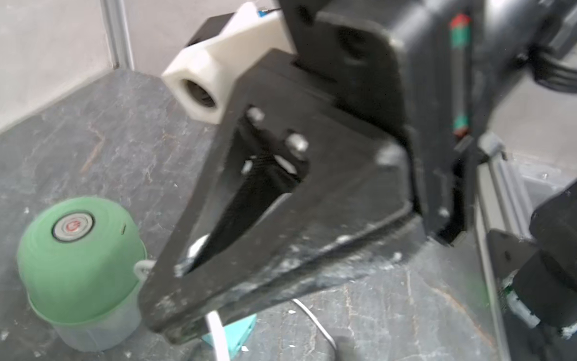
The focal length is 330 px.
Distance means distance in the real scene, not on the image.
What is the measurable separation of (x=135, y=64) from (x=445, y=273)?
717 millimetres

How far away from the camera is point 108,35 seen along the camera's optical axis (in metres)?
0.673

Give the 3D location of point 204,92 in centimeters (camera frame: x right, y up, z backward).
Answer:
(-3.7, 3.6, -13.9)

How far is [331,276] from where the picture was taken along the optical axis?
0.088 m

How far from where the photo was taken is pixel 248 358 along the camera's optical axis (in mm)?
297

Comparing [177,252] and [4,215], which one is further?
[4,215]

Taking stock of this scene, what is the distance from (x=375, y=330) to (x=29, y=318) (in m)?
0.331

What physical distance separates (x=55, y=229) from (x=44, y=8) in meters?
0.497

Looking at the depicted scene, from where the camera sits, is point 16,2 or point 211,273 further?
point 16,2

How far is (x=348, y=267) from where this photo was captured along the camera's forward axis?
8.7cm

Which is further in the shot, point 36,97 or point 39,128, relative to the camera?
point 36,97

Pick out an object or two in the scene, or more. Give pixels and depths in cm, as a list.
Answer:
- mint green grinder (76,262): 22.3 cm

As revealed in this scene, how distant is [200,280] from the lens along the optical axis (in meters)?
0.085

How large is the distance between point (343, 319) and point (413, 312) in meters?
0.080

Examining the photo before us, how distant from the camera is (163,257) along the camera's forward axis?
9.3cm

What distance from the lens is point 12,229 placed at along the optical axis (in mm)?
357

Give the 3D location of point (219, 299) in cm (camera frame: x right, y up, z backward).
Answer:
(-1.8, -2.9, -8.4)

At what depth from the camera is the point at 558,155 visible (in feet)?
1.954
